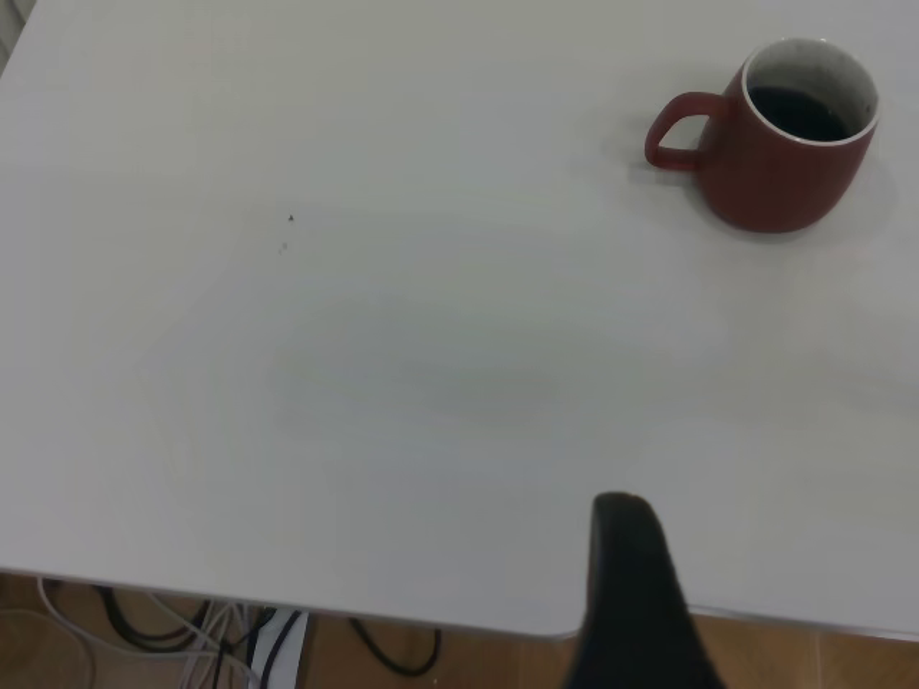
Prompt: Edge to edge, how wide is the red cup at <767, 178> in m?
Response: 0.090

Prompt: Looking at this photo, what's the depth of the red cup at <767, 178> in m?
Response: 0.506

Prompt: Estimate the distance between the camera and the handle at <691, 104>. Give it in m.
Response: 0.527

